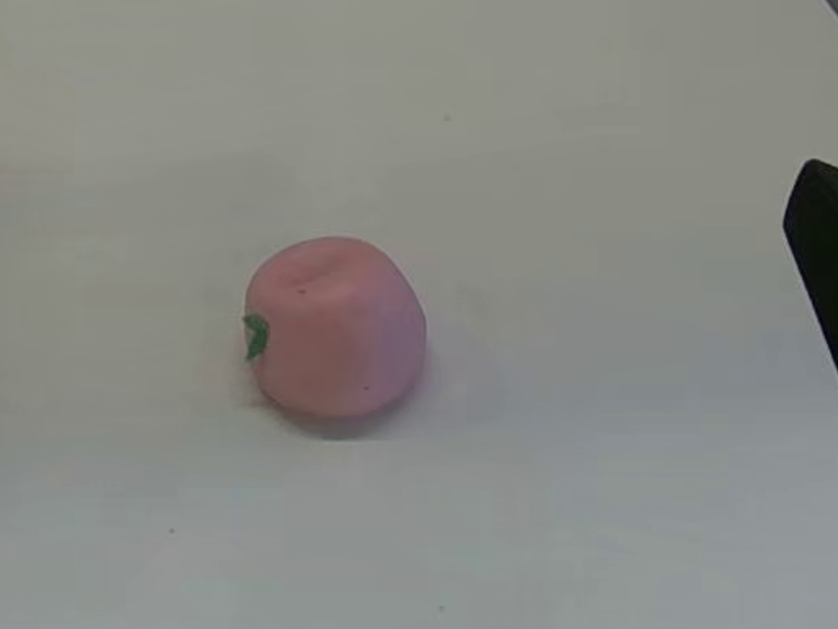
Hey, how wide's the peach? 5.7 cm
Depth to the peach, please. 32.6 cm
